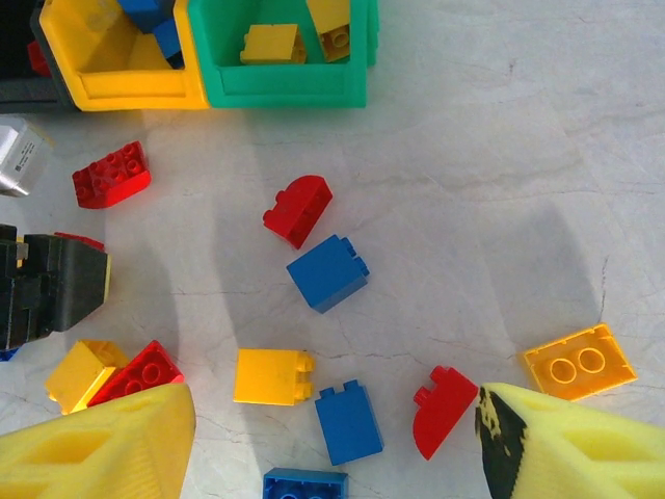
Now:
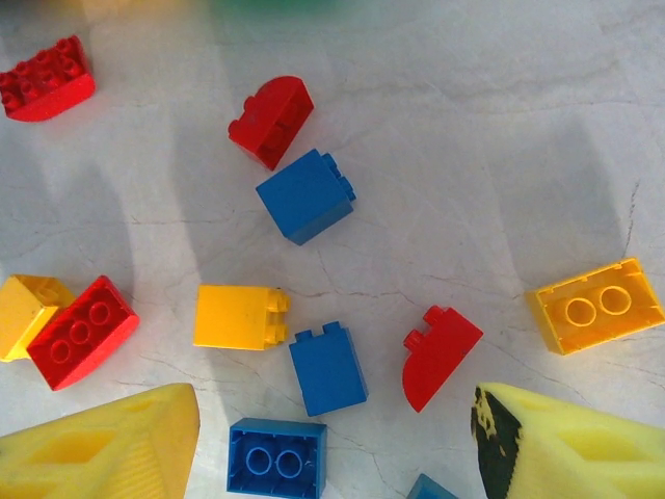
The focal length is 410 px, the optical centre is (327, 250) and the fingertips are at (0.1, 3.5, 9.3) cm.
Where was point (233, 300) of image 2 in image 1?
[267, 362]
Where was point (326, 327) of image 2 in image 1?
[346, 385]
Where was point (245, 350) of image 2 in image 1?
[277, 406]
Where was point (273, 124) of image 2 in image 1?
[301, 213]
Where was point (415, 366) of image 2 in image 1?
[423, 419]
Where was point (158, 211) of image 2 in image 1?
[201, 284]
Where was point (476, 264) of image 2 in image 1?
[474, 329]
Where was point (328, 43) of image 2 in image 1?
[344, 144]
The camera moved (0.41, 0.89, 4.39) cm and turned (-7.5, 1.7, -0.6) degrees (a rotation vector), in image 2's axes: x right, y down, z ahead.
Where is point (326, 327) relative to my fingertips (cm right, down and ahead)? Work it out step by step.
Match in image 1: (346, 385)
Lens distortion: small
With the camera's turn undone = (346, 385) rotated by (7.5, -1.7, 0.6) degrees = (332, 328)
Disparity in x = 332 - 326 = 6 px, too small to triangulate
Estimated depth ≈ 21.9 cm
Right of the camera = (x - centre x) × depth / focal length = (326 - 327) × 21.9 / 410 = -0.1 cm
Down from the camera = (y - centre y) × depth / focal length = (327 - 250) × 21.9 / 410 = 4.1 cm
From the fingertips = (right, down, depth) - fingertips = (-0.1, 4.1, 21.9) - (0.1, 3.5, 9.3) = (-0.2, 0.6, 12.6) cm
Between the fingers? no
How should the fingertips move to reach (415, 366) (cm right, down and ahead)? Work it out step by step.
Match in image 1: (423, 419)
Lens distortion: small, but the parallax is too slight for a reliable depth
Estimated depth ≈ 18.9 cm
Right of the camera = (x - centre x) × depth / focal length = (415 - 327) × 18.9 / 410 = 4.1 cm
Down from the camera = (y - centre y) × depth / focal length = (366 - 250) × 18.9 / 410 = 5.3 cm
From the fingertips = (right, down, depth) - fingertips = (4.1, 5.3, 18.9) - (0.1, 3.5, 9.3) = (4.0, 1.8, 9.6) cm
Between the fingers? no
